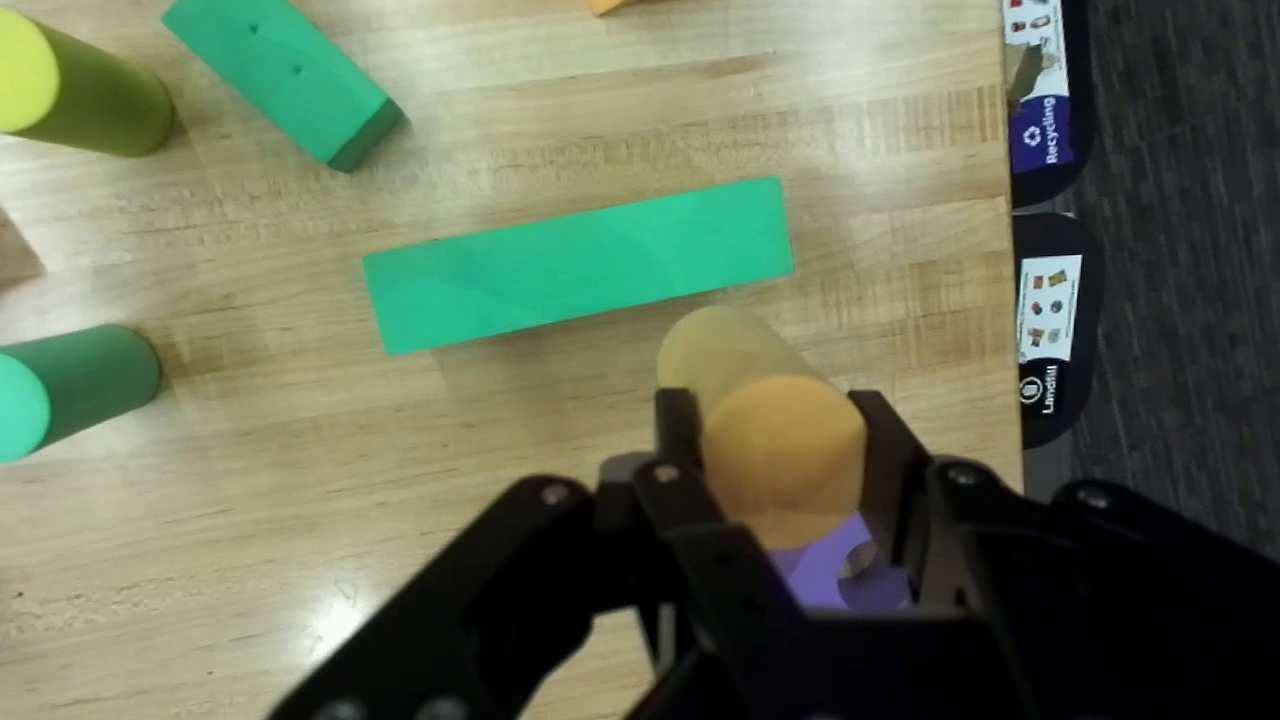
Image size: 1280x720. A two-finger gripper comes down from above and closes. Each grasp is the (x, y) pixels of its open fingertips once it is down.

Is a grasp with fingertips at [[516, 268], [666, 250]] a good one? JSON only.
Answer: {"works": false, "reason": "too_narrow"}

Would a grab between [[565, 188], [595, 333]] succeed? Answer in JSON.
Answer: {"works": true}

